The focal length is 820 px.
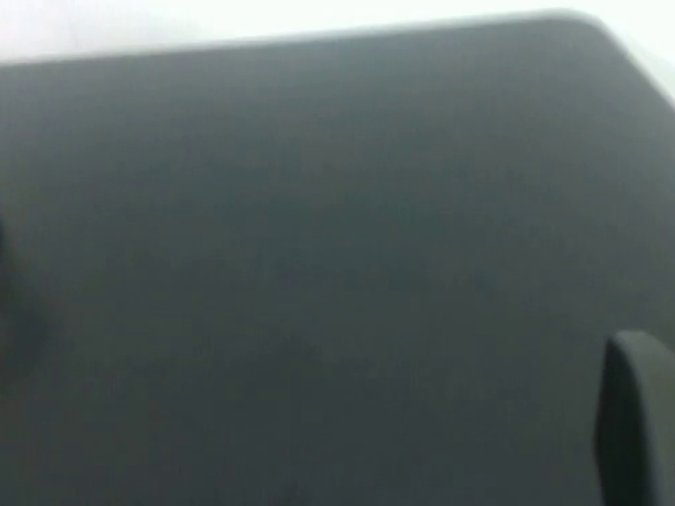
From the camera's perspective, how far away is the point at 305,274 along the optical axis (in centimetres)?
36.9

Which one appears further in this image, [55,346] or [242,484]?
[55,346]

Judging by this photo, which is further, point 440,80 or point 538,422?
point 440,80

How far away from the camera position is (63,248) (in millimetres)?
389

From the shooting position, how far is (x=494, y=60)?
0.536 meters

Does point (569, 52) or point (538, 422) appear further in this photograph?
point (569, 52)

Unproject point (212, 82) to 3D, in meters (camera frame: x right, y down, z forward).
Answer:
(-0.079, -0.109, 0.522)

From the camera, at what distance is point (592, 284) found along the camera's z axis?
35.8 centimetres

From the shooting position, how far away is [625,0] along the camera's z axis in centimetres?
57.8

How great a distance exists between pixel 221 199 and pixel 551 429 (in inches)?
8.03

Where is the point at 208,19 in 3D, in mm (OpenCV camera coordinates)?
(-91, -165, 578)

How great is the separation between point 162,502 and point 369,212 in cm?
17.9

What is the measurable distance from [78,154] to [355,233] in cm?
17.0

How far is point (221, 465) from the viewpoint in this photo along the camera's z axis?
11.38 inches

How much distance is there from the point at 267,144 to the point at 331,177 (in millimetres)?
51

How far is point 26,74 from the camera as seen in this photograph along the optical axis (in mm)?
537

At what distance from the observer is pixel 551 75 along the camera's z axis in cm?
51.6

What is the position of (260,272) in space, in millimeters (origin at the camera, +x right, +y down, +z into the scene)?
(-35, 9, 370)

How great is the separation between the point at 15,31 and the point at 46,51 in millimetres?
23

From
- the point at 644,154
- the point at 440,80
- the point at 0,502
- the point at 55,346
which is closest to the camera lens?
the point at 0,502

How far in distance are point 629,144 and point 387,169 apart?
135 mm

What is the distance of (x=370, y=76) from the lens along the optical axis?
0.523 meters

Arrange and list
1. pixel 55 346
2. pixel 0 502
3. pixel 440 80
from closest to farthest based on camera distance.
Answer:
1. pixel 0 502
2. pixel 55 346
3. pixel 440 80
